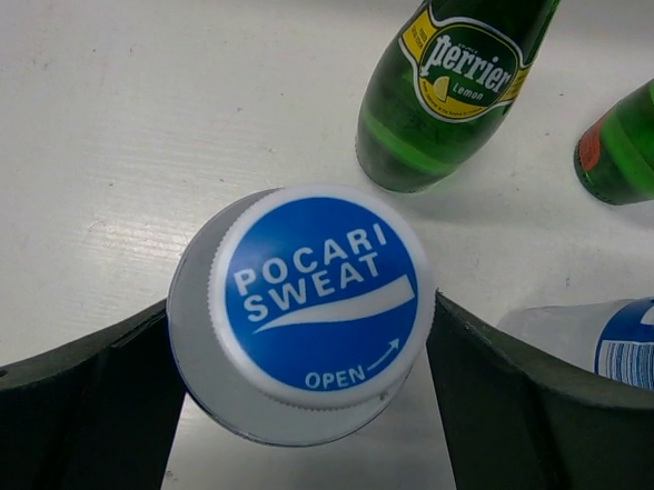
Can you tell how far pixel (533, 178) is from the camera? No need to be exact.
approx. 29 centimeters
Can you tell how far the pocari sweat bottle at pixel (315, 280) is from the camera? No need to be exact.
approx. 9 centimeters
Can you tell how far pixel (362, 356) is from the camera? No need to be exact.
approx. 9 centimeters
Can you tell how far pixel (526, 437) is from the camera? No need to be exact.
approx. 7 centimeters
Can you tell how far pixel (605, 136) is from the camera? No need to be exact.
approx. 27 centimeters
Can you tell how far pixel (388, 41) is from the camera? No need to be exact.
approx. 30 centimeters
